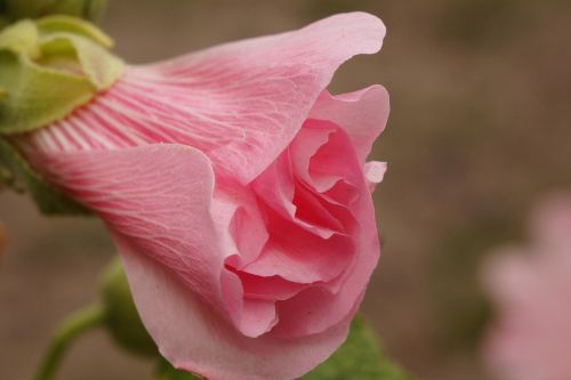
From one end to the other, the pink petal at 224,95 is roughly 50 mm.
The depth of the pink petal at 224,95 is 250 mm.
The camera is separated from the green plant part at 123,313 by 328 mm.
